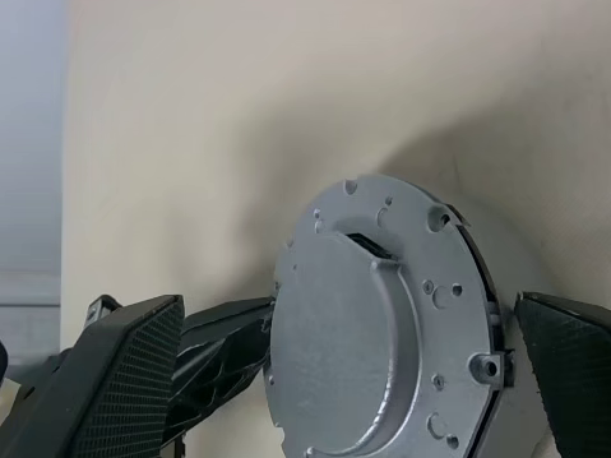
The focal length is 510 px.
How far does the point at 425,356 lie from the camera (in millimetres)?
103

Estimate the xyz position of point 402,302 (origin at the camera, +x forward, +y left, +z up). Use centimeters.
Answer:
(10.7, -2.0, -1.6)

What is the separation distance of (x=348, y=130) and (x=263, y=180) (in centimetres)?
5.6

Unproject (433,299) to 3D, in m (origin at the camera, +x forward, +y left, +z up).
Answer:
(0.103, -0.026, -0.014)

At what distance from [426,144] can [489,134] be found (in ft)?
0.070

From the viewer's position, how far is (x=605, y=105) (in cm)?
11.4

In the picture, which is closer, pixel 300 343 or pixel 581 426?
pixel 581 426

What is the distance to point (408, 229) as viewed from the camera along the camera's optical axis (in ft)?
0.362

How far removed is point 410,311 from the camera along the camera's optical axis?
107mm

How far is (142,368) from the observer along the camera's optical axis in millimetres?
75

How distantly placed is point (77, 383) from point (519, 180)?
11.1 cm

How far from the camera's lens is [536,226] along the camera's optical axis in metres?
0.125

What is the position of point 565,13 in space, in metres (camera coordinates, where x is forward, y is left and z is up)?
(0.122, -0.061, 0.051)

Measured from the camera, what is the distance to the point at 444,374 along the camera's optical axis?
0.325 ft

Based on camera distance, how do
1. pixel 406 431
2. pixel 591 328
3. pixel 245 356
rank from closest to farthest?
pixel 591 328, pixel 406 431, pixel 245 356

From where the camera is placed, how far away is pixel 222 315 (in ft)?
0.529

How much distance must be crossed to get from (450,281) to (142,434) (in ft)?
0.206

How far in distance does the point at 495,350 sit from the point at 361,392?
32mm

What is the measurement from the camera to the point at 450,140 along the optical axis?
0.479 ft

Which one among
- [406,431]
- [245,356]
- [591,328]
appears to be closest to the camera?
[591,328]

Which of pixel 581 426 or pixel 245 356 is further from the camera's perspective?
pixel 245 356

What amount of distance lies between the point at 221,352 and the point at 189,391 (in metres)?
0.016
